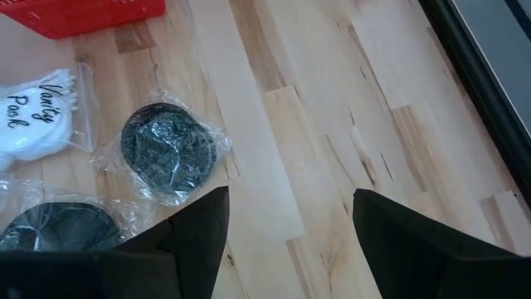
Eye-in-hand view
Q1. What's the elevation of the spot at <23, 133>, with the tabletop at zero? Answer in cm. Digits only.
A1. 2.8

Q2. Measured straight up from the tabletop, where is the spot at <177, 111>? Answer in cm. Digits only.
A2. 0.0

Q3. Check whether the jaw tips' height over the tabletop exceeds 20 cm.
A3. nope

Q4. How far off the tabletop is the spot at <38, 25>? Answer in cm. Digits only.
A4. 2.8

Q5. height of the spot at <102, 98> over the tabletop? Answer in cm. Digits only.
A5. 0.0

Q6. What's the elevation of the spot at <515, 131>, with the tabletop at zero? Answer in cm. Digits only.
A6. 1.7

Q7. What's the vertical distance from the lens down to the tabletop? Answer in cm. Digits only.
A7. 25.9

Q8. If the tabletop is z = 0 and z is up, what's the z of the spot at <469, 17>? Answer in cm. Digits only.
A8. 1.7

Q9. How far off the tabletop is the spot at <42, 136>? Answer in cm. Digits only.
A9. 2.6

